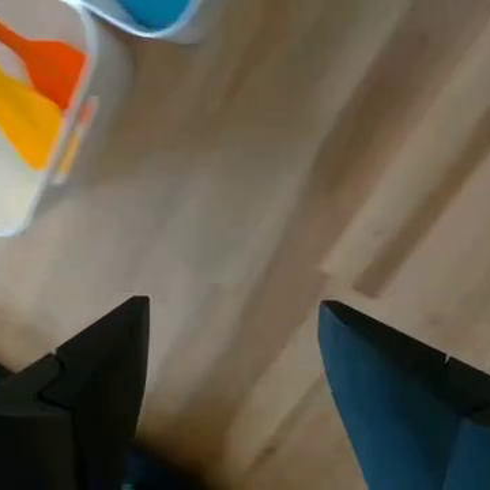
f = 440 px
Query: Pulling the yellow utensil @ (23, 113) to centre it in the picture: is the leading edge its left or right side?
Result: right
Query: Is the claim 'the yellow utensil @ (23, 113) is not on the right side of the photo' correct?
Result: yes
